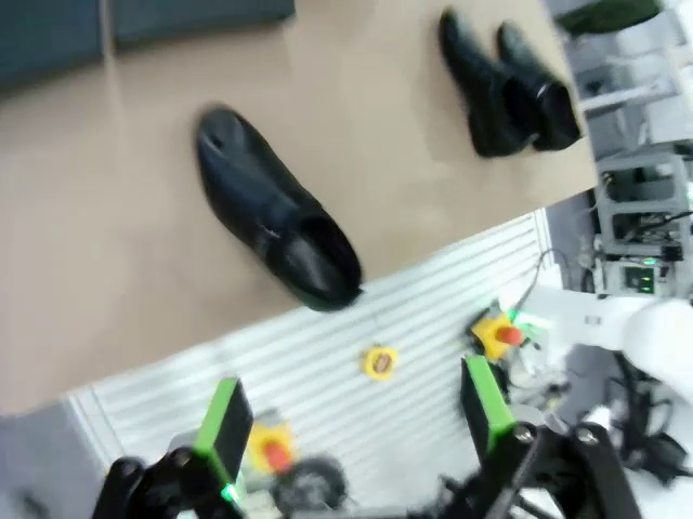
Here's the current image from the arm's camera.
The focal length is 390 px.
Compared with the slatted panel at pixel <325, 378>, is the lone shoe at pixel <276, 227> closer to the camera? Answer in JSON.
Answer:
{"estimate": true}
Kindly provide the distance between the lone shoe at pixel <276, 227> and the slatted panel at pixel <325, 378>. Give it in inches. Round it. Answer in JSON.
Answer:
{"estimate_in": 14}
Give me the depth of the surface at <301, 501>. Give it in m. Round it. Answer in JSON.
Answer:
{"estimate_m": 0.62}
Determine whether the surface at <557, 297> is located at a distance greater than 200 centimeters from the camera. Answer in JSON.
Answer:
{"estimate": false}
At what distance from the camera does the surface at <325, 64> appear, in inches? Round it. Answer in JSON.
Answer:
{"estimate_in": 19}
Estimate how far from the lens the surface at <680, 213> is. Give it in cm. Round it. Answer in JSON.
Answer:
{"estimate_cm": 156}
